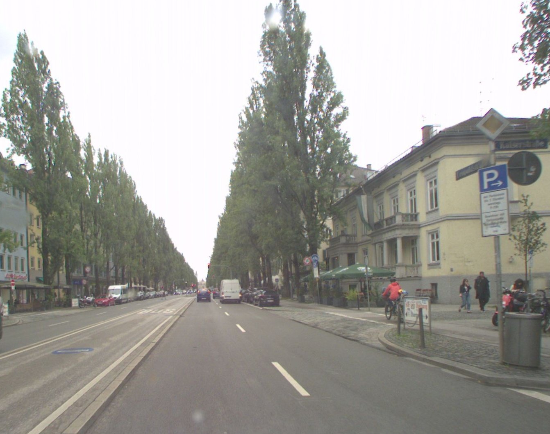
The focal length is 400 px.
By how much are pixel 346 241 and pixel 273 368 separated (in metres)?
37.2

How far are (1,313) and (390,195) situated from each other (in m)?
32.7

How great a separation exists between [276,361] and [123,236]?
63836 mm

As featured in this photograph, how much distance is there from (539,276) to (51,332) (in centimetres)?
2969

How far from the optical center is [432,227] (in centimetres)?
3079

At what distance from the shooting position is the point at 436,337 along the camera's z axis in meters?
11.2

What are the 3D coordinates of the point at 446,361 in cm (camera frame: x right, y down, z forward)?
(308, 268, 776)

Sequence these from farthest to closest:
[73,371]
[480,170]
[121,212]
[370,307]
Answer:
[121,212] → [370,307] → [480,170] → [73,371]

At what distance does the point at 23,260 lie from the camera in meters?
44.3

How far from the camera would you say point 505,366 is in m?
7.16

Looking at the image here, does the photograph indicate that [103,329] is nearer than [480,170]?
No

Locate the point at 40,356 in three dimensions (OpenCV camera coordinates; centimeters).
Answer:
(-517, 297, 760)

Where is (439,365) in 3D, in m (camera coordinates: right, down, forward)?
(2.97, 2.77, 7.79)

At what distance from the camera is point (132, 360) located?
291 inches

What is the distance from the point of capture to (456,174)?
29.1 feet

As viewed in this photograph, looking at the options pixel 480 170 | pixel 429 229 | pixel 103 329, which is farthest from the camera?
pixel 429 229

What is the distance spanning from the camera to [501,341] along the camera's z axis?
7566 millimetres

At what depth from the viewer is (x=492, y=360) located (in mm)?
7627

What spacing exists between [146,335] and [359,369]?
6817 millimetres

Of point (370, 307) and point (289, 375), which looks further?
point (370, 307)

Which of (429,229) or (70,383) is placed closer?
(70,383)

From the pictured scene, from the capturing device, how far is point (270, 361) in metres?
7.90

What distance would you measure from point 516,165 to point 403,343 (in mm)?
4401
